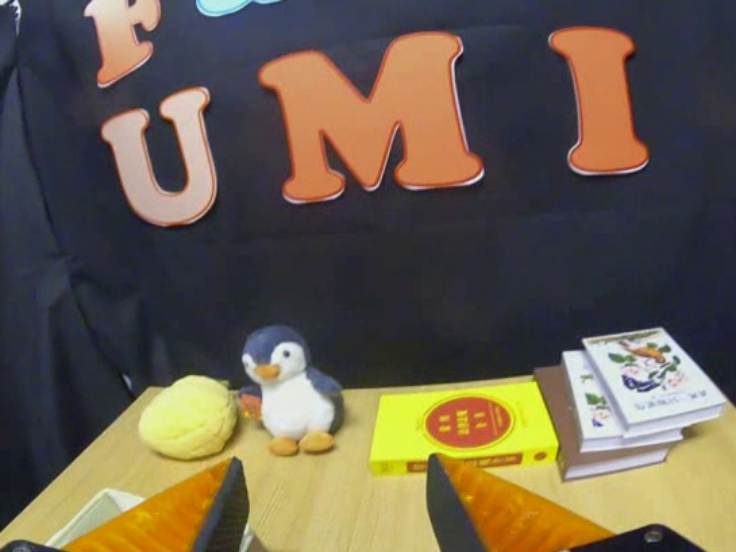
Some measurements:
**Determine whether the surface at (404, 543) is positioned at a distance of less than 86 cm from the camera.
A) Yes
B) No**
A) Yes

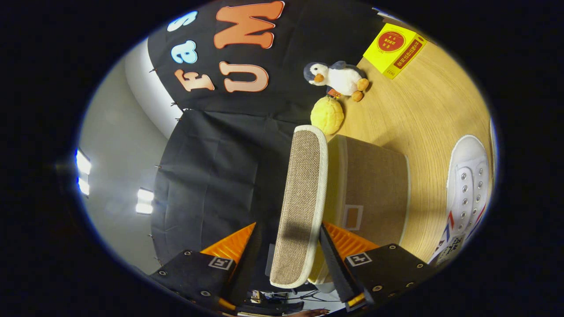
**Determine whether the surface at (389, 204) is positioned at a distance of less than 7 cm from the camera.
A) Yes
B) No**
B) No

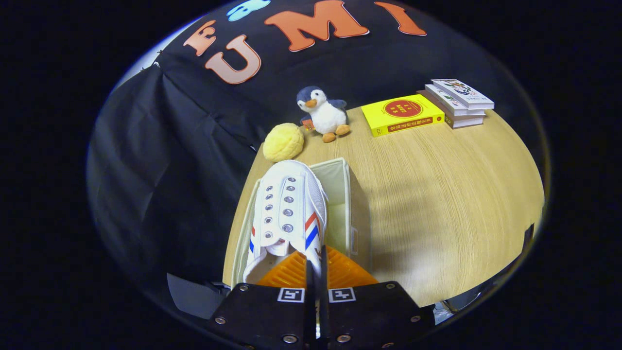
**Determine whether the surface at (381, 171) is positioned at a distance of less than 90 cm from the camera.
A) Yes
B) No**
A) Yes

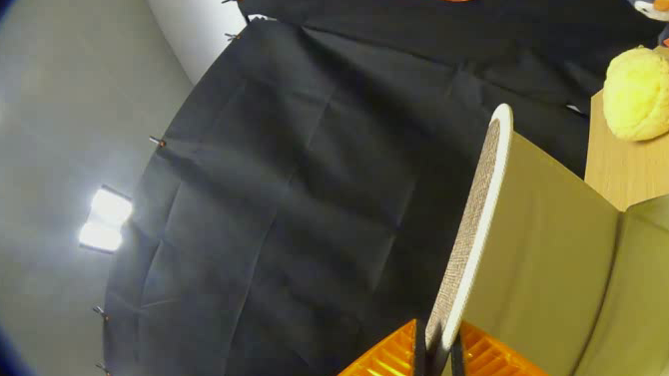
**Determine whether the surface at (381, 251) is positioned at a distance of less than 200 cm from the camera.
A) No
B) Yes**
B) Yes

